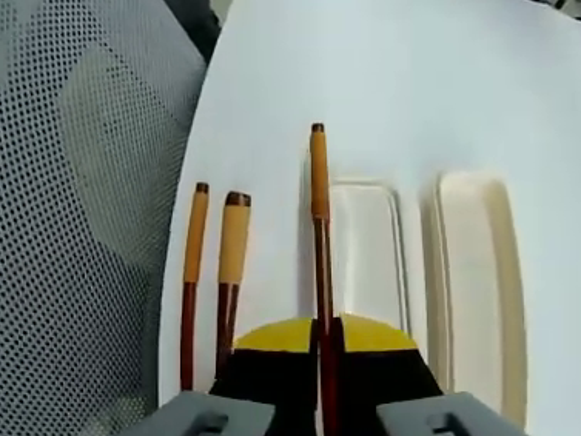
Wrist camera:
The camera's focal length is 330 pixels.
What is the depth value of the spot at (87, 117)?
14.8 centimeters, roughly.
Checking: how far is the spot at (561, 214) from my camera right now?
It's 19.4 centimeters away.
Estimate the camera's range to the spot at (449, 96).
23.4 centimeters, roughly.
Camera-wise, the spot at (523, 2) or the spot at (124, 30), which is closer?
The spot at (124, 30), I think.
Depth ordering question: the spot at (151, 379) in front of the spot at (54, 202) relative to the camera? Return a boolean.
False
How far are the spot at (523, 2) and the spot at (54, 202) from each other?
The distance is about 59.3 centimeters.
